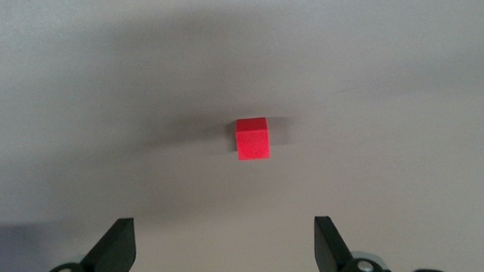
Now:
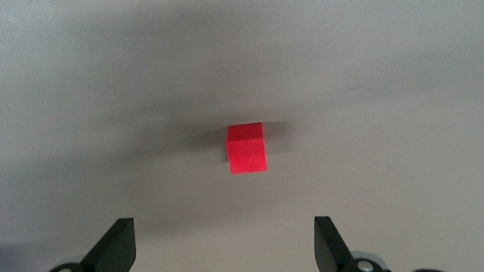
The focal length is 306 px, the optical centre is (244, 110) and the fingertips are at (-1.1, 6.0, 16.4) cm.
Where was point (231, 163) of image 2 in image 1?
[239, 150]
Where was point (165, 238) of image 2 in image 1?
[170, 225]
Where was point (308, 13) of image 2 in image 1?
[308, 25]
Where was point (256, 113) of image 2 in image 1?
[260, 109]
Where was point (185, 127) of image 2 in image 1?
[198, 119]
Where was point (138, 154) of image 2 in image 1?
[152, 143]
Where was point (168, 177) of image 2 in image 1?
[178, 165]
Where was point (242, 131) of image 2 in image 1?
[249, 123]
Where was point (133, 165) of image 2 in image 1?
[146, 154]
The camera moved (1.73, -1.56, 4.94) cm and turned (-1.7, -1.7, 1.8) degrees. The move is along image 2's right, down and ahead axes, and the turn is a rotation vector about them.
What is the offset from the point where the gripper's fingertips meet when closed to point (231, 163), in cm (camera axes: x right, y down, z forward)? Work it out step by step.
Same point in image 1: (239, 150)
Lens distortion: small
Without the rotation = (239, 150) rotated by (1.7, 1.7, -1.8) degrees = (249, 141)
Parallax in y = 141 - 163 = -22 px
Pixels from centre = 141 - 110 = 31 px
Depth = (focal length × move down - pixels from centre × move ahead) / parallax = (306 × (-1.56) - 31 × 4.94) / (-22) = (-477.36 - 153.14) / (-22) = -630.5 / (-22) = 28.7 cm
Right of the camera = (x - centre x) × depth / focal length = (231 - 244) × 28.7 / 306 = -1.2 cm
Down from the camera = (y - centre y) × depth / focal length = (163 - 110) × 28.7 / 306 = 5.0 cm
From the fingertips = (right, down, depth) - fingertips = (-1.2, 5.0, 28.7) - (-1.1, 6.0, 16.4) = (-0.1, -1.0, 12.3) cm
Between the fingers? no
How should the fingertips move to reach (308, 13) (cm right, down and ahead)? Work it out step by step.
Same point in image 1: (308, 25)
Lens distortion: small
Without the rotation = (308, 25) rotated by (1.7, 1.7, -1.8) degrees = (315, 12)
Parallax in x = 315 - 308 = 7 px, too small to triangulate
Estimated depth ≈ 26.5 cm
Right of the camera = (x - centre x) × depth / focal length = (308 - 244) × 26.5 / 306 = 5.5 cm
Down from the camera = (y - centre y) × depth / focal length = (13 - 110) × 26.5 / 306 = -8.4 cm
From the fingertips = (right, down, depth) - fingertips = (5.5, -8.4, 26.5) - (-1.1, 6.0, 16.4) = (6.6, -14.4, 10.1) cm
Between the fingers? no
